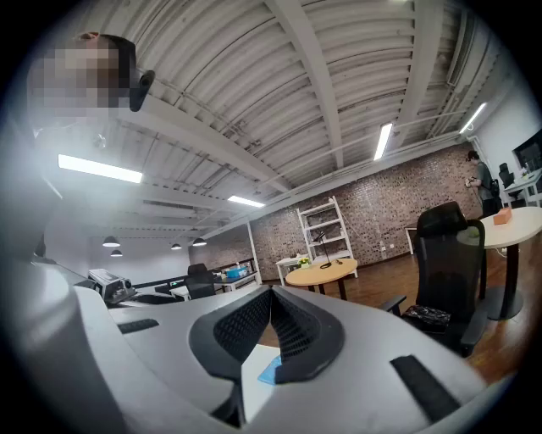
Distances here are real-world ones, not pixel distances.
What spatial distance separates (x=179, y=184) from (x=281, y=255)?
3.537 meters

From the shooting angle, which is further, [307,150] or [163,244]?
[163,244]

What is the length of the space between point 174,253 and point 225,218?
11.707ft

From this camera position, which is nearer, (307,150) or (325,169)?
(307,150)

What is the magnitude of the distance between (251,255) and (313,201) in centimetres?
297.9

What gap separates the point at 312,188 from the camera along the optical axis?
3727mm

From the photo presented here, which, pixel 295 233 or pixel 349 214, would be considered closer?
pixel 349 214

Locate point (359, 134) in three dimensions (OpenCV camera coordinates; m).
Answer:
(1.874, -1.851, 2.143)

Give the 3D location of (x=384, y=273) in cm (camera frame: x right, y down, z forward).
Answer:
(238.2, 113.3, 208.0)

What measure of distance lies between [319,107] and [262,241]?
4079 mm

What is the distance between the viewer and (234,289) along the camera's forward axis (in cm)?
216.5

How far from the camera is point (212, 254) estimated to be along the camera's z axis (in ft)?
19.597

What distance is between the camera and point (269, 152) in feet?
7.781

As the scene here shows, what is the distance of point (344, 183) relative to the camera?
326.4cm

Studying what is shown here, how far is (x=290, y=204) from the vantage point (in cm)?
407.3

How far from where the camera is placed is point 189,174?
228.7cm

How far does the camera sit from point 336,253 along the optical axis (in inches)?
119.55

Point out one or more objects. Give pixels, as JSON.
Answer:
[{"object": "bag", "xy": [268, 371]}]
